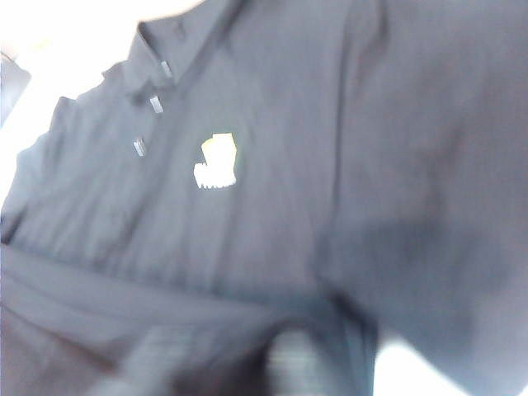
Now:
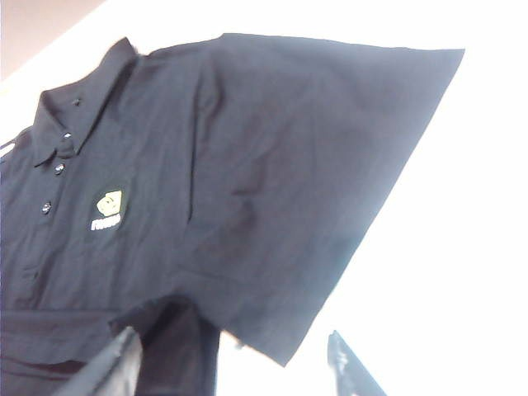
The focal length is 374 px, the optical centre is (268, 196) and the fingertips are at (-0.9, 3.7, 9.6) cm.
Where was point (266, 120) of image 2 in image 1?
[456, 68]
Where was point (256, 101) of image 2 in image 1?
[440, 43]
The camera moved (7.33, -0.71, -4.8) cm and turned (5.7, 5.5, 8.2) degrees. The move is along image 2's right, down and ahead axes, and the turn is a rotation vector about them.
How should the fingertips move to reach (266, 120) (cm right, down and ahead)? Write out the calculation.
Same point in image 1: (456, 68)
Lens distortion: small
With the camera's turn undone = (456, 68) rotated by (-5.7, -5.5, -8.2) degrees = (392, 91)
Disparity in x = 392 − 266 = 126 px
Pixels from centre = 392 − 268 = 124 px
Depth = (focal length × move right − pixels from centre × move ahead) ÷ disparity = (374 × 7.33 − 124 × (-4.8)) ÷ 126 = (2741.42 − (-595.2)) ÷ 126 = 3336.62 ÷ 126 = 26.5 cm
Right of the camera = (x − centre x) × depth ÷ focal length = (266 − 268) × 26.5 ÷ 374 = -0.1 cm
Down from the camera = (y − centre y) × depth ÷ focal length = (120 − 196) × 26.5 ÷ 374 = -5.4 cm
Offset = (right, down, depth) − fingertips = (-0.1, -5.4, 26.5) − (-0.9, 3.7, 9.6) = (0.8, -9.1, 16.9) cm
Between the fingers? no
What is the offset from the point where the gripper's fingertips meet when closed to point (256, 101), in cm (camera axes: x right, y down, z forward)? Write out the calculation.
Same point in image 1: (440, 43)
Lens distortion: small
With the camera's turn undone = (440, 43) rotated by (-5.7, -5.5, -8.2) degrees = (374, 71)
Disparity in x = 374 − 256 = 118 px
Pixels from centre = 374 − 268 = 106 px
Depth = (focal length × move right − pixels from centre × move ahead) ÷ disparity = (374 × 7.33 − 106 × (-4.8)) ÷ 118 = (2741.42 − (-508.8)) ÷ 118 = 3250.22 ÷ 118 = 27.5 cm
Right of the camera = (x − centre x) × depth ÷ focal length = (256 − 268) × 27.5 ÷ 374 = -0.9 cm
Down from the camera = (y − centre y) × depth ÷ focal length = (101 − 196) × 27.5 ÷ 374 = -7.0 cm
Offset = (right, down, depth) − fingertips = (-0.9, -7.0, 27.5) − (-0.9, 3.7, 9.6) = (0.0, -10.7, 17.9) cm
Between the fingers? no
